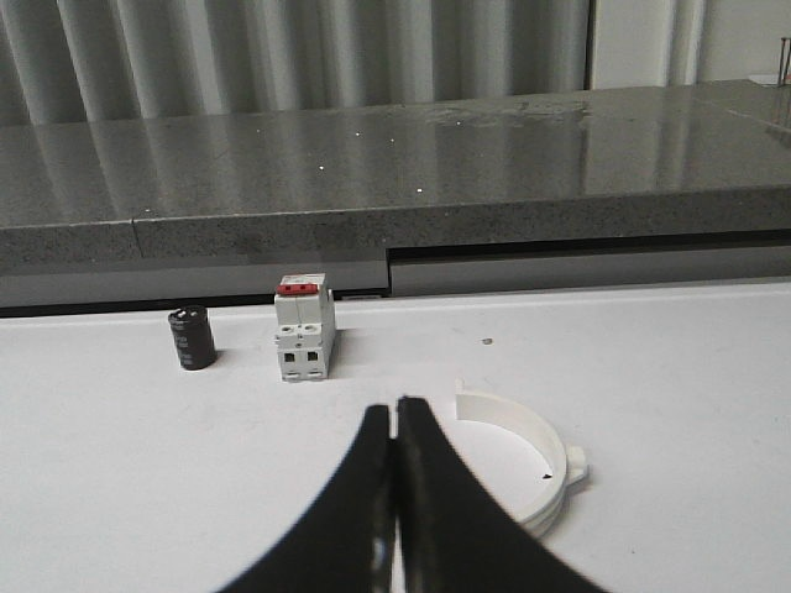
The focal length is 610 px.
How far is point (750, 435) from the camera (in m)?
0.389
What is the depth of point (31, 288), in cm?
61.6
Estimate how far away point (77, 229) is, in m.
0.564
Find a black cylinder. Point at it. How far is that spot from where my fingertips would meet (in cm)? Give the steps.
Where the fingertips would meet: pixel (407, 449), depth ≈ 11.7 cm
Black cylinder: pixel (190, 328), depth ≈ 48.9 cm
Ahead = object depth - fingertip depth = 48.9 - 11.7 = 37.2 cm
Right of the fingertips ≈ -16.4 cm
Down from the fingertips ≈ 0.5 cm
Total distance = sqrt(ahead^2 + right^2 + down^2) = sqrt(37.2^2 + (-16.4)^2 + 0.5^2) = 40.7 cm
